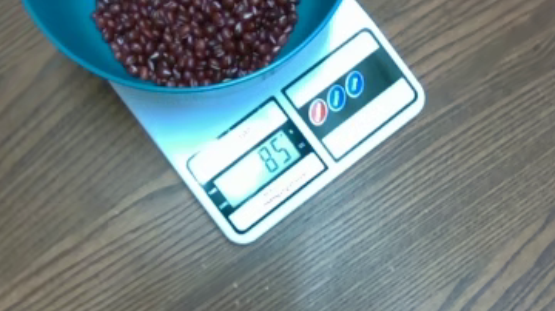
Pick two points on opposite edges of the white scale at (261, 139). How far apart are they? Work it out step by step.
Actual size ≈ 15.3 cm
Opposite edges: (174, 169), (371, 20)
Size in the image = √((371 - 174)² + (169 - 20)²) = 247 px
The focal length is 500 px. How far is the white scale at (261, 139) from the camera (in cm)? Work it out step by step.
Distance = focal length × actual size / size in the image = 500 × 15.3 / 247 = 31.0 cm
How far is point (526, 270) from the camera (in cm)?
31.2
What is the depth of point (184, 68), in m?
0.27
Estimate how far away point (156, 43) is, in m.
0.28
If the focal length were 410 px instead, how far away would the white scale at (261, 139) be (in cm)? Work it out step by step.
Distance = focal length × actual size / size in the image = 410 × 15.3 / 247 = 25.4 cm
